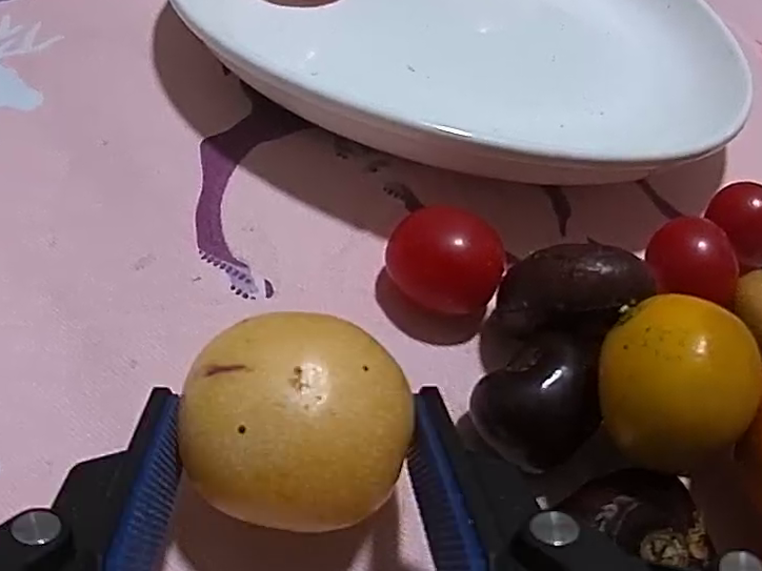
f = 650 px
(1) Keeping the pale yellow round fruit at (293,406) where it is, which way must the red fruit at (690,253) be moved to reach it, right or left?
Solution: left
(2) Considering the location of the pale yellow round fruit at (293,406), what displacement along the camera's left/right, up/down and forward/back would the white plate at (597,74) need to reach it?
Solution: left: 13.4 cm; down: 10.3 cm; back: 14.9 cm
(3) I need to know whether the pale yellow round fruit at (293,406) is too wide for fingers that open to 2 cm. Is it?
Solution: yep
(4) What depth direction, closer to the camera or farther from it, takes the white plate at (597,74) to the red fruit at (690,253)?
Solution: closer
